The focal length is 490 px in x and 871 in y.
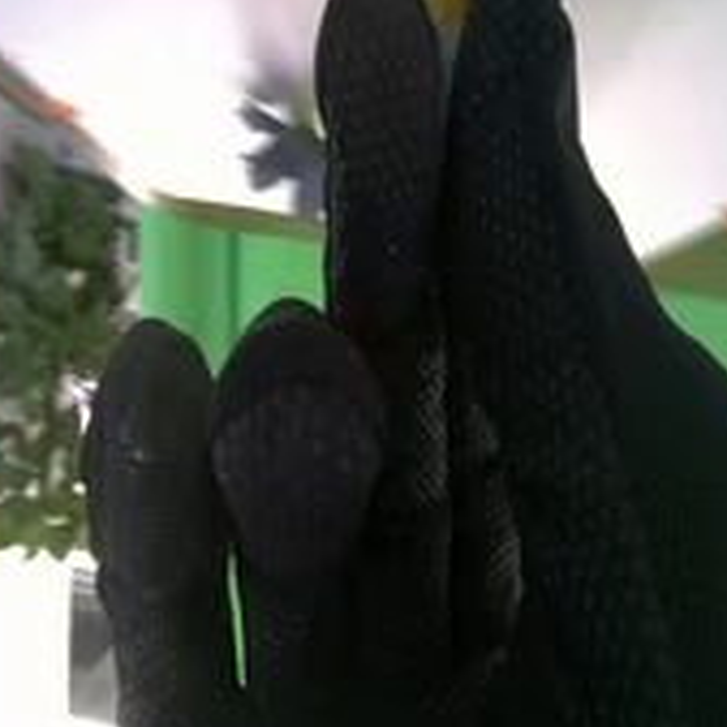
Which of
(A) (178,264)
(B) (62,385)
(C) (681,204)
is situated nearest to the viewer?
(C) (681,204)

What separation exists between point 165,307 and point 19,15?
113.5cm

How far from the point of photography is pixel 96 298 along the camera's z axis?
2.690 m

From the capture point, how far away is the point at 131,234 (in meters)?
2.899

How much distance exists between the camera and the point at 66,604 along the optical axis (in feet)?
10.406

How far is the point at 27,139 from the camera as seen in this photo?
2669 mm

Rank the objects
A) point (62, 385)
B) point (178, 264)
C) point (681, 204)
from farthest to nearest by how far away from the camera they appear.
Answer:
point (62, 385), point (178, 264), point (681, 204)

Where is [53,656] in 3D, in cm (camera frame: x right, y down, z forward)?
(-205.0, 108.9, 309.9)

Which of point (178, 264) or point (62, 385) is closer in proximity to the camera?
point (178, 264)

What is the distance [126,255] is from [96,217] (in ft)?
0.750

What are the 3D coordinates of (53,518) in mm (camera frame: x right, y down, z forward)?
(-1770, 498, 2699)

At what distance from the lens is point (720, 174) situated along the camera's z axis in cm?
18.8

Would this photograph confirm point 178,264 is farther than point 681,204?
Yes

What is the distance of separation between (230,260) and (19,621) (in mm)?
2571

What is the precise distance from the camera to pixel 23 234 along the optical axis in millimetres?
2483

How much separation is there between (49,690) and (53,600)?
1.179 ft

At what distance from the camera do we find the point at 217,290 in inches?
49.08

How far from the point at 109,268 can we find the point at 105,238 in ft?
0.315

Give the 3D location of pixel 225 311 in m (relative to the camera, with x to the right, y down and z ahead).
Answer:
(-0.356, -0.074, 1.251)

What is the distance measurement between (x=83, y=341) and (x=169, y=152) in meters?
2.800

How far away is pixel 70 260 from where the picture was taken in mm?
2599

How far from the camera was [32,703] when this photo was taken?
2981 mm
